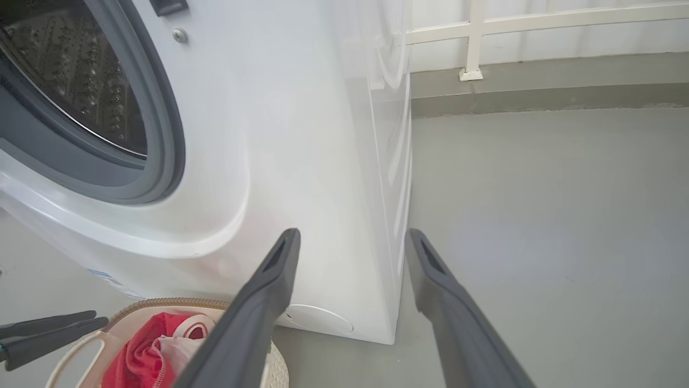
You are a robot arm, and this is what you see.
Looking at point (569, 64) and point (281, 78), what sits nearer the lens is point (281, 78).
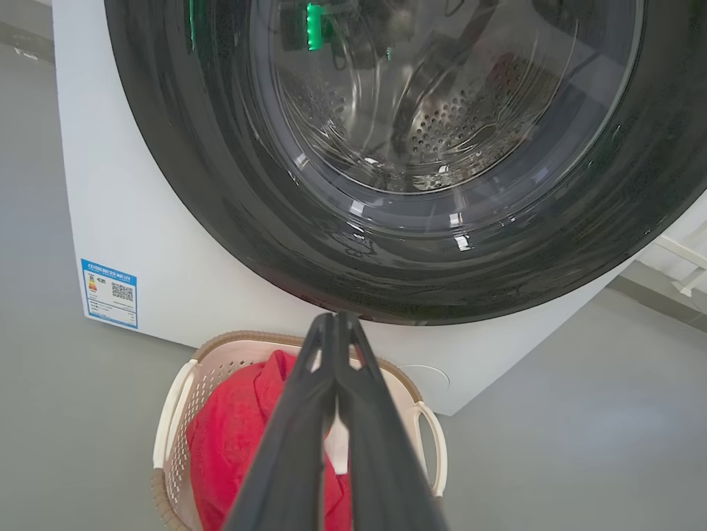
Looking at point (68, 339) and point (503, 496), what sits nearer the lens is point (68, 339).
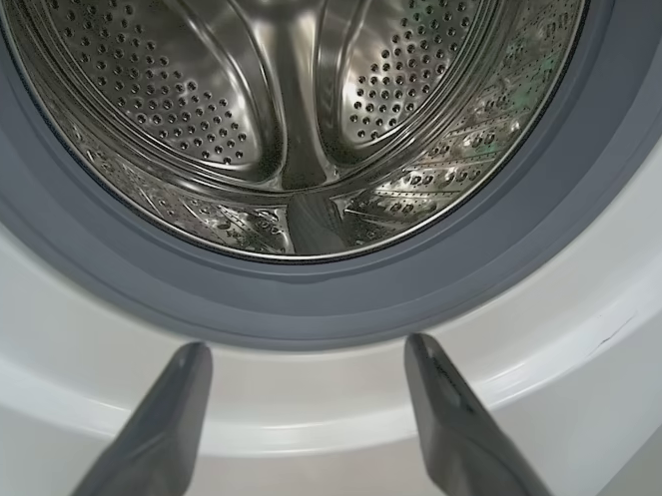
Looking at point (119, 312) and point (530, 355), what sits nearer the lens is point (119, 312).
